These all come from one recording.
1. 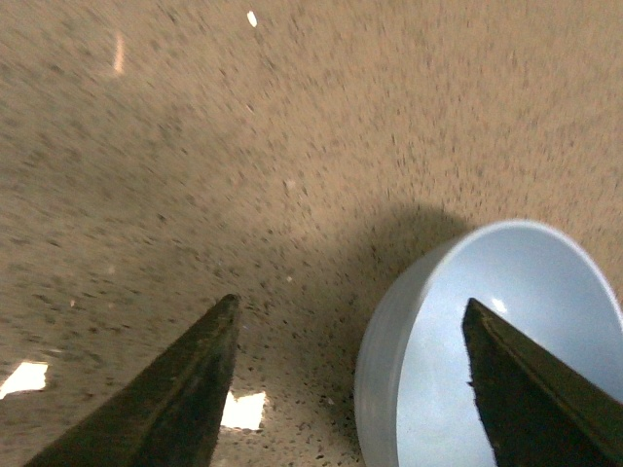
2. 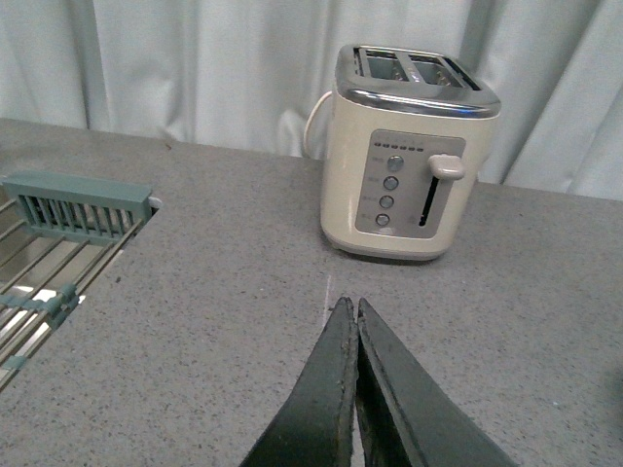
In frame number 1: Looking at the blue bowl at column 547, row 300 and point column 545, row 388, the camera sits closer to point column 545, row 388.
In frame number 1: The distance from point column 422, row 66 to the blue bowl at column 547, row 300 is 5 in.
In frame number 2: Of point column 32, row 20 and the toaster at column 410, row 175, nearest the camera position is the toaster at column 410, row 175.
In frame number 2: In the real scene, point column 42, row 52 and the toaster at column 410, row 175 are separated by 25 in, point to point.
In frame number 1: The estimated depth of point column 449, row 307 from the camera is 7 in.
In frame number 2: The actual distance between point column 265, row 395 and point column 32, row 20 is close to 26 in.
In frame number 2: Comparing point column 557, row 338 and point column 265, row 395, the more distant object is point column 557, row 338.
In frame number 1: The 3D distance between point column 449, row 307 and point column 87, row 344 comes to 6 in.
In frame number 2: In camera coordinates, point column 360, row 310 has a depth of 4 in.
